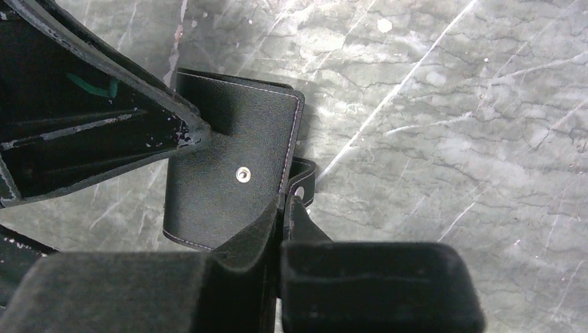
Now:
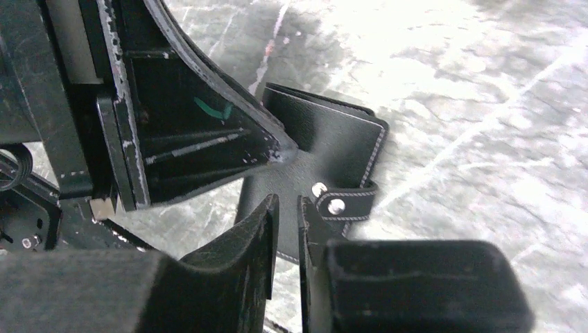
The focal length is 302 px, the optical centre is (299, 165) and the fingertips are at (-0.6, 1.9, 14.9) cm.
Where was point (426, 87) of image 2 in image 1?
[338, 54]
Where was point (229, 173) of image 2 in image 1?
[130, 160]
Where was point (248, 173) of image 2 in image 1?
[155, 159]
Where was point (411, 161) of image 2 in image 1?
[336, 133]
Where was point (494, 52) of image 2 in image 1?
[399, 10]
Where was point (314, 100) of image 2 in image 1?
[226, 79]
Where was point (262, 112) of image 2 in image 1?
[161, 90]
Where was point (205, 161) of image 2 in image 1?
[95, 147]
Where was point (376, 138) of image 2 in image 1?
[294, 111]
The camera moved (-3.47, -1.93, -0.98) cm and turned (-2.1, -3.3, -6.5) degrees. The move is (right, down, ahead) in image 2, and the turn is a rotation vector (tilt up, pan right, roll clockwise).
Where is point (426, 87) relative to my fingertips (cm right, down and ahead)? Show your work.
Match in image 1: (338, 54)
Lens distortion: small
Without the rotation = (338, 54) rotated by (2.1, 3.3, 6.5) degrees = (370, 46)
Shift in x = 370 - 426 = -56 px
Pixels from centre = 370 - 299 = 71 px
Depth = (focal length * move right - pixels from centre * move ahead) / shift = (302 * (-3.47) - 71 * (-0.98)) / (-56) = (-1047.94 - (-69.58)) / (-56) = -978.36 / (-56) = 17.5 cm
Right of the camera = (x - centre x) * depth / focal length = (426 - 299) * 17.5 / 302 = 7.4 cm
Down from the camera = (y - centre y) * depth / focal length = (87 - 165) * 17.5 / 302 = -4.5 cm
Offset = (right, down, depth) - fingertips = (7.4, -4.5, 17.5) - (-0.6, 1.9, 14.9) = (8.0, -6.4, 2.6) cm
Between the fingers? no
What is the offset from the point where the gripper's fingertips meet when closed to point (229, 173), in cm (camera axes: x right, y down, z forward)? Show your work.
Match in image 1: (130, 160)
Lens distortion: small
Without the rotation = (130, 160) rotated by (2.1, 3.3, 6.5) degrees = (154, 132)
Shift in x = 154 - 229 = -75 px
Pixels from centre = 154 - 299 = -145 px
Depth = (focal length * move right - pixels from centre * move ahead) / shift = (302 * (-3.47) - (-145) * (-0.98)) / (-75) = (-1047.94 - 142.1) / (-75) = -1190.04 / (-75) = 15.9 cm
Right of the camera = (x - centre x) * depth / focal length = (229 - 299) * 15.9 / 302 = -3.7 cm
Down from the camera = (y - centre y) * depth / focal length = (173 - 165) * 15.9 / 302 = 0.4 cm
Offset = (right, down, depth) - fingertips = (-3.7, 0.4, 15.9) - (-0.6, 1.9, 14.9) = (-3.1, -1.5, 1.0) cm
Between the fingers? no
